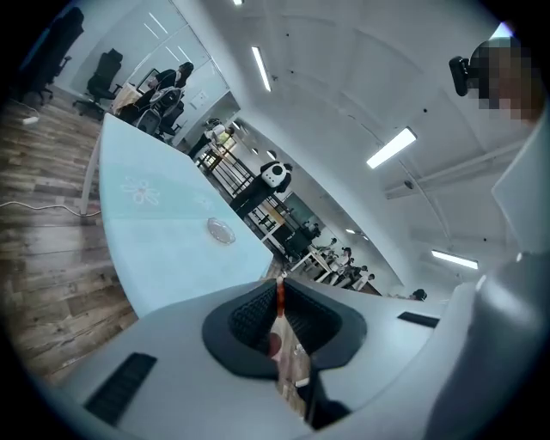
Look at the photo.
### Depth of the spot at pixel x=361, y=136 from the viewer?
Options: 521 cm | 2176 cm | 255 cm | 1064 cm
255 cm

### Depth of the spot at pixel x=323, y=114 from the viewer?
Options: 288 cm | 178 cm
288 cm

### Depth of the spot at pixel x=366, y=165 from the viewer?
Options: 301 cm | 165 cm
301 cm

